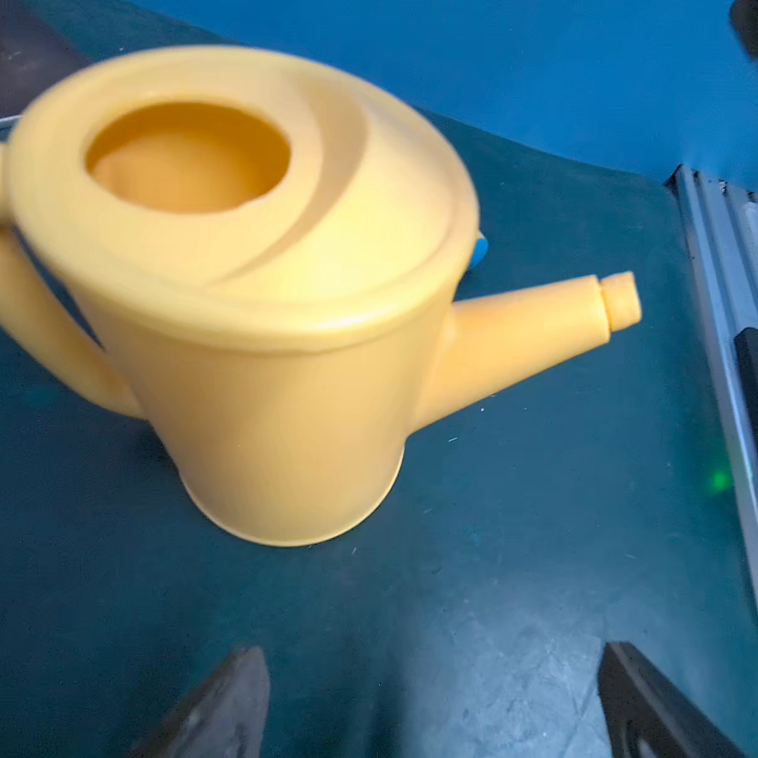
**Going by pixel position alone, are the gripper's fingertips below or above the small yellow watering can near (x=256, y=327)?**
below

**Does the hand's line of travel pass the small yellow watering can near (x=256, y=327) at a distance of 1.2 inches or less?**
no

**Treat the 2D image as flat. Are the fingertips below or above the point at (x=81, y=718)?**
above

